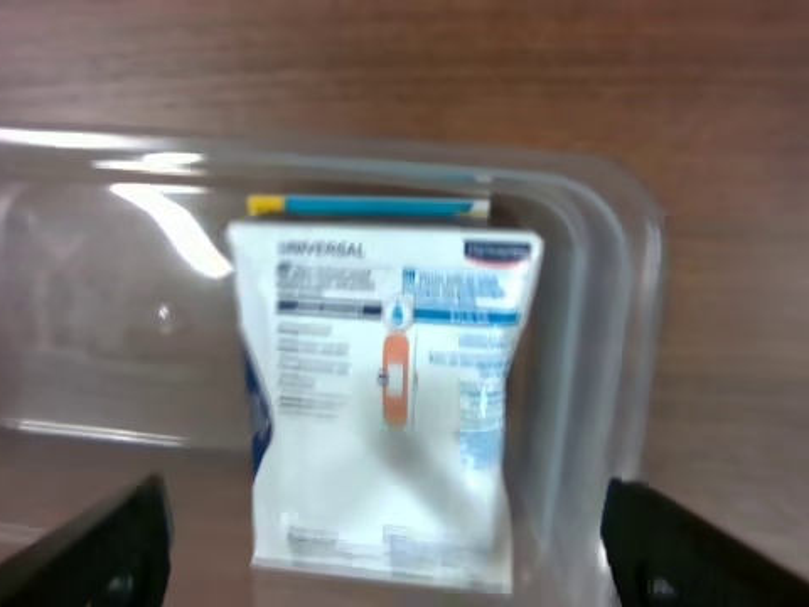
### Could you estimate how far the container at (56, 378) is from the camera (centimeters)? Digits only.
24.0

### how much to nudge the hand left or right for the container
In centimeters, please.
15.3 left

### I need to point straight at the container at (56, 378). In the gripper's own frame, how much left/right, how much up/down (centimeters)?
15.3 left, 6.0 down

